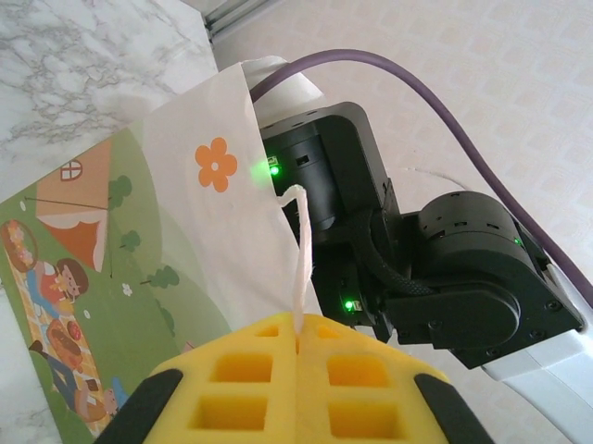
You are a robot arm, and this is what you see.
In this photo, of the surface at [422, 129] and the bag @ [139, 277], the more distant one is the surface at [422, 129].
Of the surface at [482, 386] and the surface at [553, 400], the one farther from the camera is the surface at [482, 386].
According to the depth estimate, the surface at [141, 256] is 21 centimeters from the camera.
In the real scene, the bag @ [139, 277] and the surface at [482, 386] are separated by 62 centimeters, point to point.
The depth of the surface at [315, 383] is 6 centimeters.
